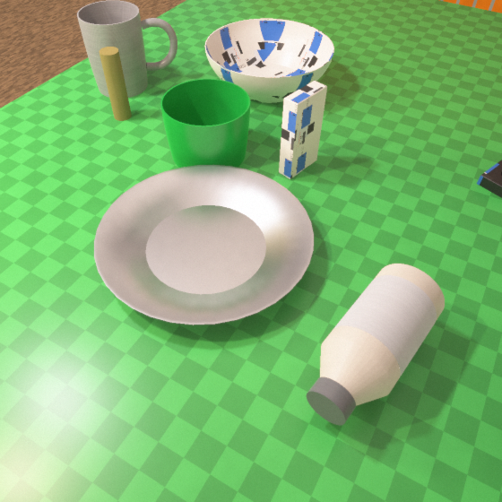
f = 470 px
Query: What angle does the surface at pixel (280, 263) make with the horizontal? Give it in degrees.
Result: 25
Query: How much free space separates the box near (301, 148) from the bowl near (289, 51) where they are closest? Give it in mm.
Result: 76
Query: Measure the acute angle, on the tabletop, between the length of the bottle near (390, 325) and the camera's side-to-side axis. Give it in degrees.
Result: 51
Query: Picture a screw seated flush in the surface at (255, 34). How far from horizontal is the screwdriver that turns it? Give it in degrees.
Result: 27
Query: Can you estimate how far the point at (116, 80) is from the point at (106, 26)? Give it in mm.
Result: 63
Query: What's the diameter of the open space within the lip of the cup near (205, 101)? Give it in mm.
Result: 89
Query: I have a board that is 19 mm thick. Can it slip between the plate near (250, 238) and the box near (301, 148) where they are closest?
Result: Yes.
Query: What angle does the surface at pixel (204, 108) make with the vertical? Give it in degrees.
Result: 5
